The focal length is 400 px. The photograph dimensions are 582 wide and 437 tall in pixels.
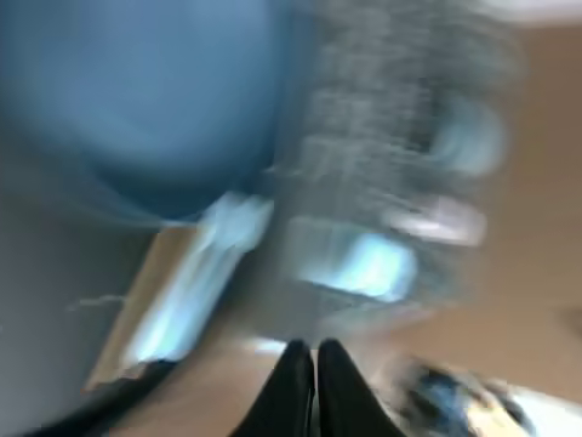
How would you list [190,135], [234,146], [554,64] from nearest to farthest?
[190,135]
[234,146]
[554,64]

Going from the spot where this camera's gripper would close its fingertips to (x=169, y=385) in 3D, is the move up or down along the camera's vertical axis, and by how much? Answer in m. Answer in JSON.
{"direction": "down", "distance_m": 0.088}

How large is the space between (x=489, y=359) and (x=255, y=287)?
0.731m

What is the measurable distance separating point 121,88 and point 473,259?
29.35 inches

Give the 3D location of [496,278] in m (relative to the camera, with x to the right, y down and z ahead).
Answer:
(0.448, 0.131, 0.828)

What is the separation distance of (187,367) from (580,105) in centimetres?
87.3

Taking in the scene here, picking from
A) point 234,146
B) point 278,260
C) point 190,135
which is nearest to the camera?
point 190,135

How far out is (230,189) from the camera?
30.2 centimetres

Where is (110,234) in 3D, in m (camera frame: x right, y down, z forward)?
(-0.106, 0.010, 0.240)

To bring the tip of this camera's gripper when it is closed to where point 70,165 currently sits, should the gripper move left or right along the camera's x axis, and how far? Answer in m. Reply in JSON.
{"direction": "left", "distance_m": 0.122}

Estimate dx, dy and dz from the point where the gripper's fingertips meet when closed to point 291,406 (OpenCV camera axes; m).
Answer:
(-0.005, -0.004, -0.032)

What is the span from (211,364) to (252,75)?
0.229m

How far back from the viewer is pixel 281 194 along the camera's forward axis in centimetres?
34.4

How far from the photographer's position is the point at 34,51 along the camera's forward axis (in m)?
0.194

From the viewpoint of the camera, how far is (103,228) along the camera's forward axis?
0.236 m

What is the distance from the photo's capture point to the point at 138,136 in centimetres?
24.0

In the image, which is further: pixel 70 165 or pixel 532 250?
pixel 532 250

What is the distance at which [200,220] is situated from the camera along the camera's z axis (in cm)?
28.6

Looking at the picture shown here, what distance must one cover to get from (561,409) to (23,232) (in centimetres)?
96.5

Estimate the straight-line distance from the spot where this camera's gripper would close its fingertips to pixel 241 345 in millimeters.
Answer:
267

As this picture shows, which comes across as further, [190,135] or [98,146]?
[190,135]

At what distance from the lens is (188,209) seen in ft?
0.909

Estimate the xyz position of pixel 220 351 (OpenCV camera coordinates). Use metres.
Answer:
(-0.058, 0.109, 0.327)

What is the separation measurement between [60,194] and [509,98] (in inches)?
31.77

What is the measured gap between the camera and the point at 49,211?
0.697 ft

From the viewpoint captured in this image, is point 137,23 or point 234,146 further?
point 234,146

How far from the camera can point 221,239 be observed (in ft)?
0.998
